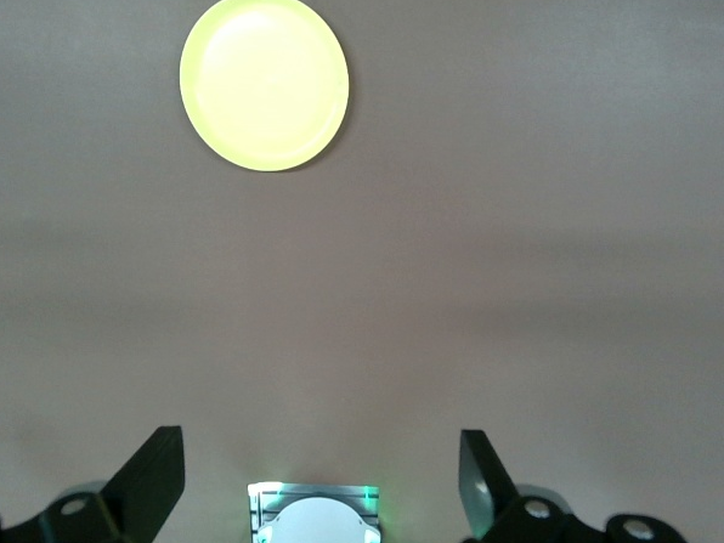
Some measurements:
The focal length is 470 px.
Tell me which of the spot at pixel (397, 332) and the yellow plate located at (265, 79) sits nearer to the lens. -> The yellow plate located at (265, 79)
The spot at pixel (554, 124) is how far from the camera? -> 53.8 cm
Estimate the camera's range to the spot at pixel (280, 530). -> 67.5 cm
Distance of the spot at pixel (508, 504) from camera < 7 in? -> Yes
